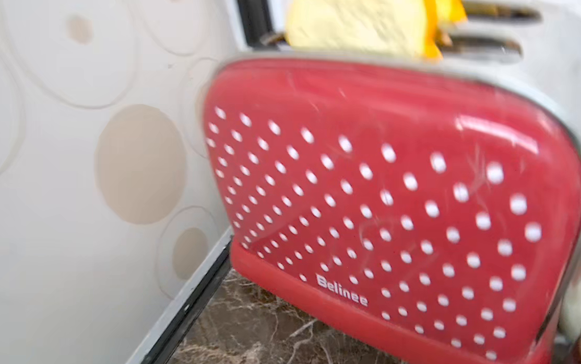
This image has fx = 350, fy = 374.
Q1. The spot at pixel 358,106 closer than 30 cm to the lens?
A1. yes

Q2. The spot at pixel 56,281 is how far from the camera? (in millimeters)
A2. Maybe 281 mm.

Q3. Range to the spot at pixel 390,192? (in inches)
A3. Approximately 7 in.

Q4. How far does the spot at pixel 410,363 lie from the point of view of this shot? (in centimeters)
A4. It's roughly 25 cm from the lens.

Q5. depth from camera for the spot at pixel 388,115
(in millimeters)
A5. It's 164 mm away.

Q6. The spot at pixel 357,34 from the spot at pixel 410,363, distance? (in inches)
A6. About 9 in, straight-line.

